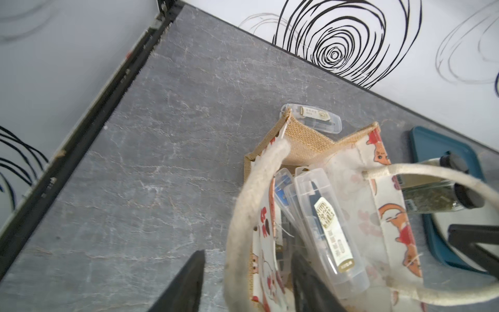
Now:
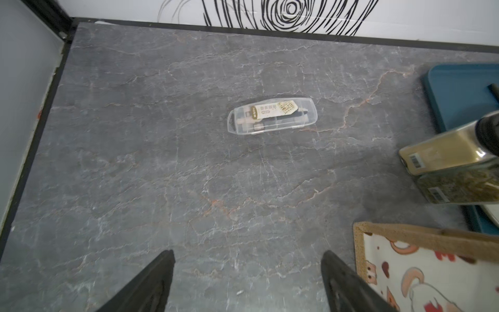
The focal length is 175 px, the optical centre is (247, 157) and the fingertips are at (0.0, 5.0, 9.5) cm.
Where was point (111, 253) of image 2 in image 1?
[179, 171]
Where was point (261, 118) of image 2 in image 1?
[305, 116]
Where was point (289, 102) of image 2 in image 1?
[325, 112]
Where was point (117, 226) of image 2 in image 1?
[187, 153]
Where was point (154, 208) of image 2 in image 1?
[217, 151]
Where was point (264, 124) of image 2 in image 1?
[305, 121]
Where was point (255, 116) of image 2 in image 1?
[301, 113]
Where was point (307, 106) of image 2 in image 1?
[335, 121]
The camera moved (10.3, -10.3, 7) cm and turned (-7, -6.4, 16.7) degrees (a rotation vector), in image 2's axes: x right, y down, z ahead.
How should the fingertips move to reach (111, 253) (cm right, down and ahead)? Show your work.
Same point in image 1: (179, 171)
Lens distortion: small
Without the rotation = (179, 171) rotated by (7, 6.4, -16.7) degrees = (204, 165)
Disparity in x = 204 - 111 = 93 px
Pixels from centre = 204 - 247 = -43 px
Depth = (focal length * move right - pixels from centre * move ahead) / disparity = (175 * 10.3 - (-43) * 7) / 93 = (1802.5 - (-301)) / 93 = 2103.5 / 93 = 22.6 cm
Right of the camera ~ -17.7 cm
Down from the camera ~ 11.7 cm
From the fingertips = (right, down, depth) - fingertips = (-17.7, 11.7, 22.6) - (0.0, 5.0, 9.5) = (-17.7, 6.7, 13.1) cm
Between the fingers? no
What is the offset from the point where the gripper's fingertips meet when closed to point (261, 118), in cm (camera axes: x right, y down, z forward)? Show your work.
Same point in image 1: (305, 116)
Lens distortion: small
Without the rotation = (305, 116) rotated by (7, 6.4, -16.7) degrees = (311, 71)
Disparity in x = 311 - 261 = 50 px
Pixels from centre = 311 - 247 = 64 px
Depth = (focal length * move right - pixels from centre * move ahead) / disparity = (175 * 10.3 - 64 * 7) / 50 = (1802.5 - 448) / 50 = 1354.5 / 50 = 27.1 cm
Right of the camera ~ 2.1 cm
Down from the camera ~ -5.6 cm
From the fingertips = (right, down, depth) - fingertips = (2.1, -5.6, 27.1) - (0.0, 5.0, 9.5) = (2.1, -10.6, 17.6) cm
Between the fingers? no
